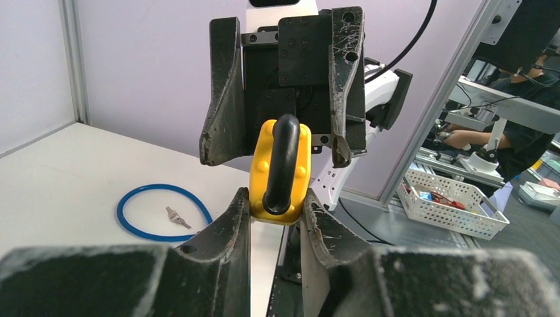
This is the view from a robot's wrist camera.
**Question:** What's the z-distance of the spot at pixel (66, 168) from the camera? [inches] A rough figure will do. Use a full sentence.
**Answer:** The camera depth at the spot at pixel (66, 168) is 28 inches.

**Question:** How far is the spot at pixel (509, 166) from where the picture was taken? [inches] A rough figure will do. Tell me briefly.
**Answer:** The depth of the spot at pixel (509, 166) is 52 inches.

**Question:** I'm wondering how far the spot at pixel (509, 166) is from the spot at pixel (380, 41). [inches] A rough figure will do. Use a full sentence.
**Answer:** The estimated distance from the spot at pixel (509, 166) to the spot at pixel (380, 41) is 41 inches.

